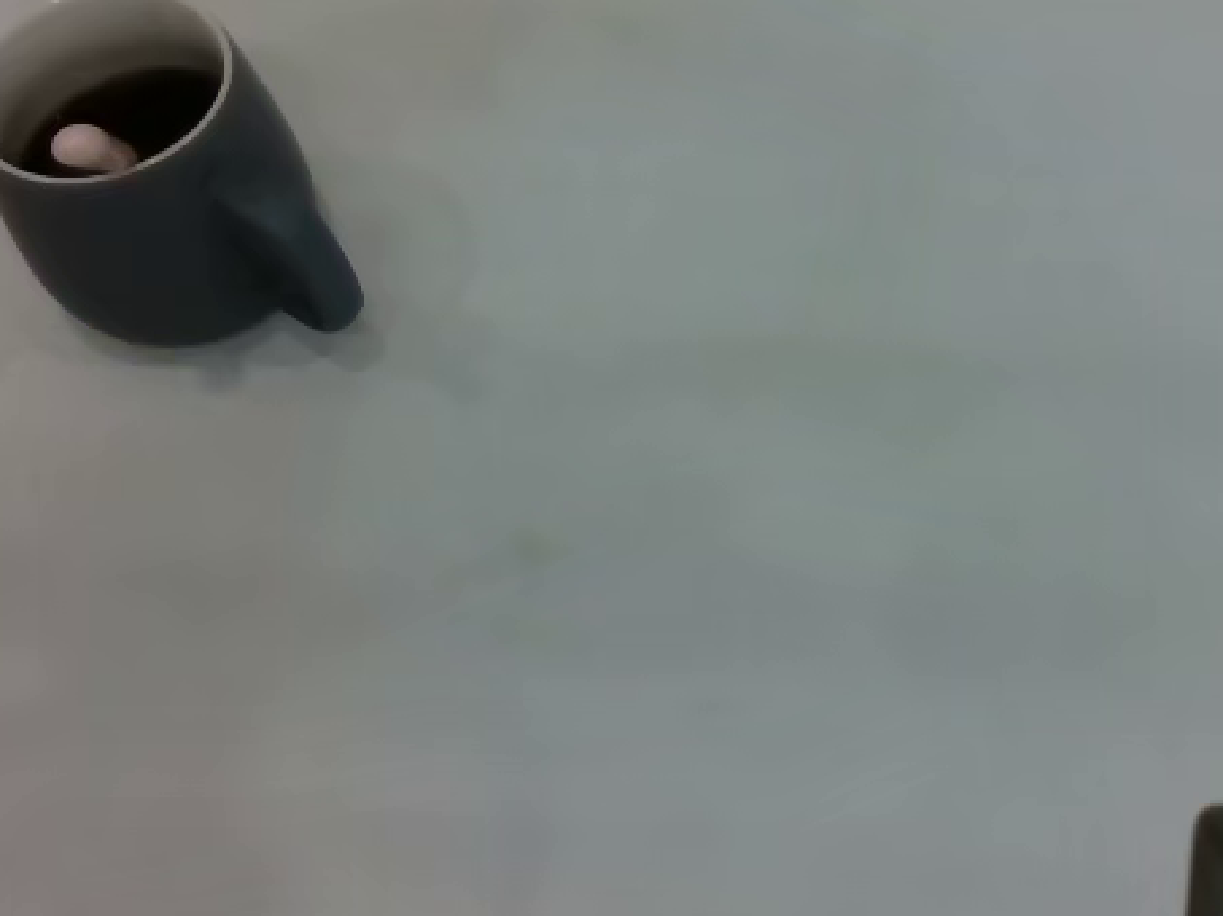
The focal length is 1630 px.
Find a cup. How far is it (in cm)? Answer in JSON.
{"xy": [146, 246], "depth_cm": 51.6}
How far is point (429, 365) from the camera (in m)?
0.564
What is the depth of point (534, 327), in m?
0.572
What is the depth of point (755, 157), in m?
0.610
